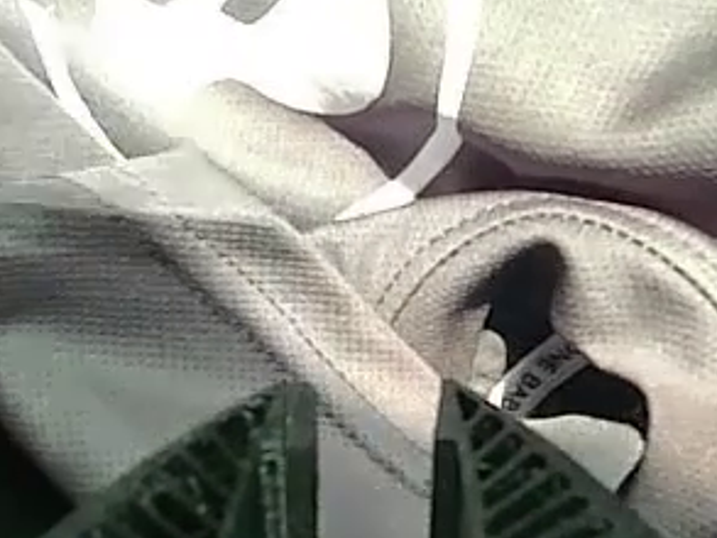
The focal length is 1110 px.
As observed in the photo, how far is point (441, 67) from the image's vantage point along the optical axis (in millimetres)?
180

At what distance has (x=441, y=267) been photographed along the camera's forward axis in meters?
0.180

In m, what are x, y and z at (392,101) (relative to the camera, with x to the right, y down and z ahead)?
(0.006, -0.028, 0.185)

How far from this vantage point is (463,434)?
12.4cm

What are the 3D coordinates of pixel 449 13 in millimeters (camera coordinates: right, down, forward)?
(15, -41, 178)

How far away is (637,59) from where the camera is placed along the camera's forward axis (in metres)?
0.172

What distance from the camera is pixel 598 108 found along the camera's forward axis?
0.569ft

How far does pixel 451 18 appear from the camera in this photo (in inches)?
7.00

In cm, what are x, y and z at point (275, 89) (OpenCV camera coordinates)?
(-1.4, -3.1, 19.0)

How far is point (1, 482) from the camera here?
0.210 m

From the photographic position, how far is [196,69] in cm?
18.9

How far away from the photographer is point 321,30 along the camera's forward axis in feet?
0.609
